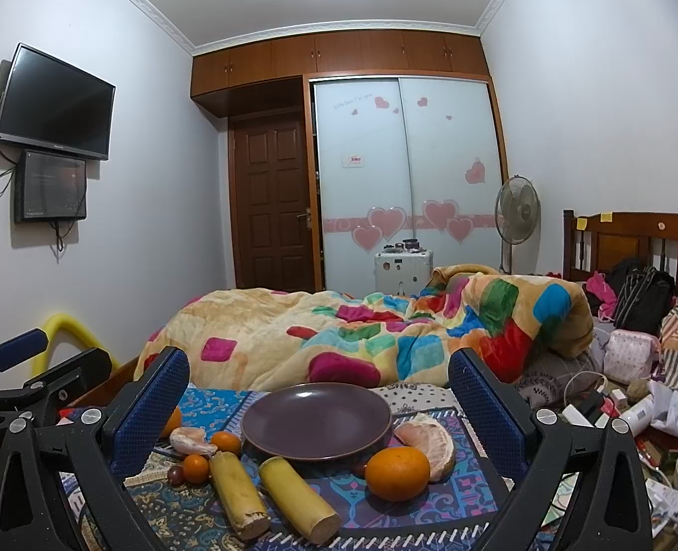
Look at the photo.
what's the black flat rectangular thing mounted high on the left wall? a flat-screen TV
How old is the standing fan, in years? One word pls Unknown
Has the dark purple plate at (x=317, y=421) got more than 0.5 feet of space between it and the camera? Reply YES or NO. YES
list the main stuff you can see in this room bed with colorful blanket, plate, fruit, sugarcane-like pieces, TV, fan, wardrobe, door, bags, gripper jaws
